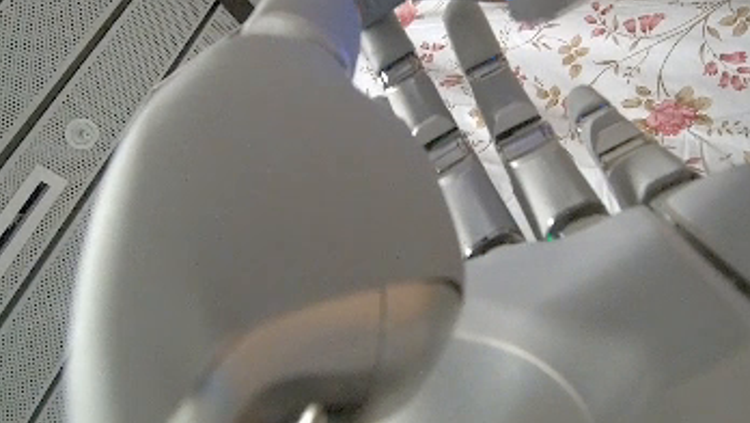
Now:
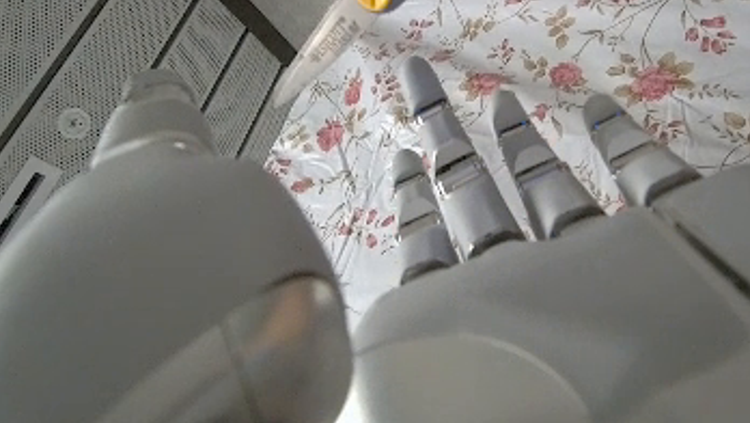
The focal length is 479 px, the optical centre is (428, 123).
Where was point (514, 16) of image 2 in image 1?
[527, 42]
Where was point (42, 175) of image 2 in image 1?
[46, 185]
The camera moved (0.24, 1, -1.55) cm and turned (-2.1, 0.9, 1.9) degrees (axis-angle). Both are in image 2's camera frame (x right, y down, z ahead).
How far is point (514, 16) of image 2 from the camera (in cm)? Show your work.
In image 1: (527, 42)
Lens distortion: small, but non-square pixels can throw off triangulation
Estimated depth ≈ 85.3 cm
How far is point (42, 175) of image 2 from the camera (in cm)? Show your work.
In image 1: (46, 185)
Lens distortion: small
With the camera's turn undone = (46, 185) rotated by (2.1, -0.9, -1.9) degrees = (37, 181)
Disparity in y = 181 − 175 = 6 px, too small to triangulate
Estimated depth ≈ 115.3 cm
